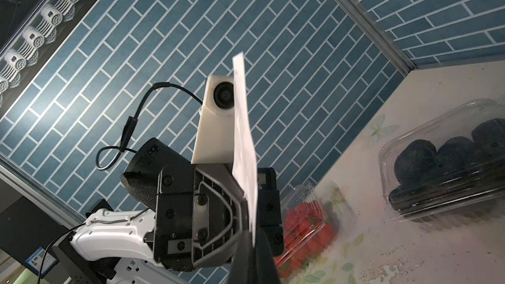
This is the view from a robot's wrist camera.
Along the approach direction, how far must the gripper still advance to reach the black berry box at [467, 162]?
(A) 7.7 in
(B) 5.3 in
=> (A)
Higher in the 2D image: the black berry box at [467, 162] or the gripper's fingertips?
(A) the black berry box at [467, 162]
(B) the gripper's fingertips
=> (A)
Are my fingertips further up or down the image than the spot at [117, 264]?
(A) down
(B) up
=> (B)
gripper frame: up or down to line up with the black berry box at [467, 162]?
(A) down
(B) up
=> (A)
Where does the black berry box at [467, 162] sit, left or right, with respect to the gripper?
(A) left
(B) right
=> (B)
